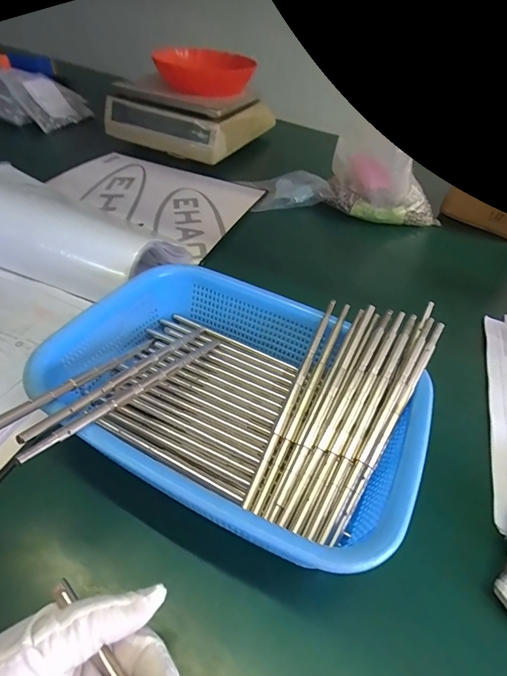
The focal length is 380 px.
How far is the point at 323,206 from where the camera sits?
69.3 cm

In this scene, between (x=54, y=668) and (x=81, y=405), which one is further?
(x=81, y=405)

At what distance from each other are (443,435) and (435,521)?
0.280 feet

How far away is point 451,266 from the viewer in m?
0.700

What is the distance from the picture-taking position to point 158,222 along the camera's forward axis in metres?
0.598

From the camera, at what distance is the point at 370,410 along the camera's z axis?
0.299 metres

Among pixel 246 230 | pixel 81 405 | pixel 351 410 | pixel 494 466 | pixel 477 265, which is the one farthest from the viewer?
pixel 477 265

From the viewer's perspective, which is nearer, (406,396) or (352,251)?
(406,396)

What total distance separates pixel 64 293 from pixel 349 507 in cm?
37.0

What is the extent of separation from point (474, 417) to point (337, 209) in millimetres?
444

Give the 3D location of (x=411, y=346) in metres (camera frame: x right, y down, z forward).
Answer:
(0.134, 0.007, 0.323)

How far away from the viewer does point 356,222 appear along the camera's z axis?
704 mm

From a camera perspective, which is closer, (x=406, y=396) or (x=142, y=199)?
(x=406, y=396)

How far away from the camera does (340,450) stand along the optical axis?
286mm

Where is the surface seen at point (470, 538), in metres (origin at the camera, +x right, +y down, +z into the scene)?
(0.168, 0.156, 0.296)

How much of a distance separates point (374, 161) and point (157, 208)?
0.367 metres

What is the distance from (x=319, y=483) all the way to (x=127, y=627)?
147 mm

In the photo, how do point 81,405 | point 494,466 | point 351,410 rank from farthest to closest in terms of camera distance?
point 494,466 → point 351,410 → point 81,405

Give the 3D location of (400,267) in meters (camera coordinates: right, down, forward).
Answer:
(0.276, -0.133, 0.711)

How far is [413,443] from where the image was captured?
275 mm

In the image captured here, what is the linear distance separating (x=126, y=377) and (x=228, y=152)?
0.616 meters

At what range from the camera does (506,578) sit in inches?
10.51

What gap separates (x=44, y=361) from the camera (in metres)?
0.294
